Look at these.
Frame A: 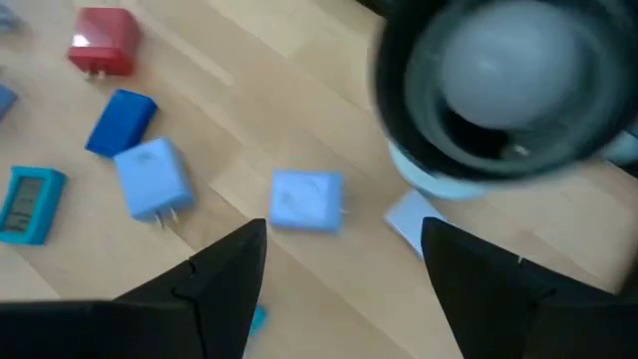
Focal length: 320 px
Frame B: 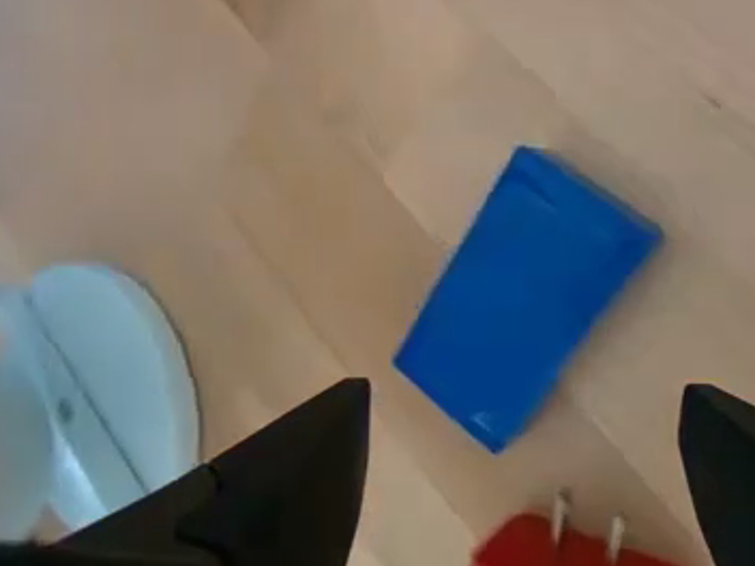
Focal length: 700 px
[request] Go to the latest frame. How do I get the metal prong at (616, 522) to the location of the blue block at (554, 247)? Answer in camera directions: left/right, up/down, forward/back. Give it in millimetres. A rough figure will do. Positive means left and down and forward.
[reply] [16, -62, -12]
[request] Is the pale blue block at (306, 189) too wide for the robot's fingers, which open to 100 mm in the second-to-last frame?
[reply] No
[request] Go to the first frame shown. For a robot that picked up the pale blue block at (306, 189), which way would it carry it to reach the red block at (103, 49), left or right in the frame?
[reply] left
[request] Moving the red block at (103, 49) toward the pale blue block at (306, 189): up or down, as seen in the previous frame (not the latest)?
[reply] down
